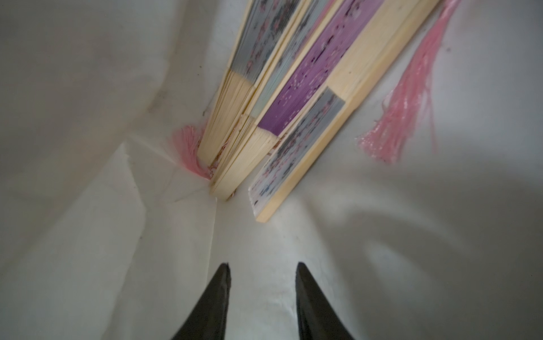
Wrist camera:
If the hand keeps moving straight where it points, how far until the fingertips are level with the loose pink tassel at (402, 97)?
About 0.038m along the axis.
sideways move needed to align with the loose pink tassel at (402, 97)?
I'd say 0.068m right.
For pointing straight at the loose pink tassel at (402, 97), is the needed shift up or down in the camera frame?
Up, in the camera frame.
